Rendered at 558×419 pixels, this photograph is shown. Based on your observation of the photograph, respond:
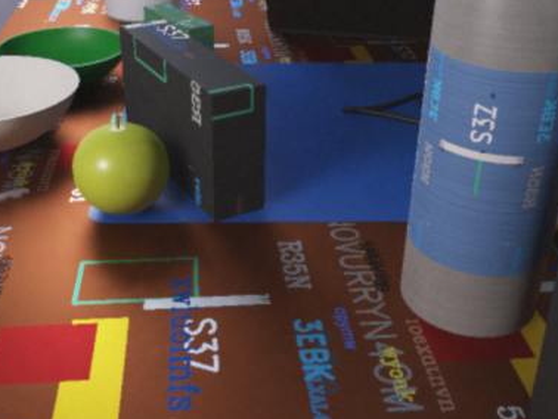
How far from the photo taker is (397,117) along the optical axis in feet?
2.12

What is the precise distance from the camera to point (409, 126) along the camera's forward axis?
64.0 cm

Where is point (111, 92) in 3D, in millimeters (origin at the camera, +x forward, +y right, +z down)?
(695, -159, -111)

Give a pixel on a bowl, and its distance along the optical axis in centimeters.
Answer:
[68,49], 76.1 centimeters

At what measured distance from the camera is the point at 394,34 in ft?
2.74

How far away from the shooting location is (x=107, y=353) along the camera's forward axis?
387 millimetres

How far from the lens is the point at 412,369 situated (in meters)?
0.38

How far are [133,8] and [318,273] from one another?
1.790 feet

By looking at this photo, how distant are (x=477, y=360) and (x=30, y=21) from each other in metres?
0.71

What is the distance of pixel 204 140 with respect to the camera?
0.48 metres

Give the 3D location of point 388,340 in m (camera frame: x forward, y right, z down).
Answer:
(0.402, 0.059, 0.070)

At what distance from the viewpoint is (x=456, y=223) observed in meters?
0.38

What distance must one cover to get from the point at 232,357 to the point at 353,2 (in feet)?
1.73

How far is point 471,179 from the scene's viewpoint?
362 mm
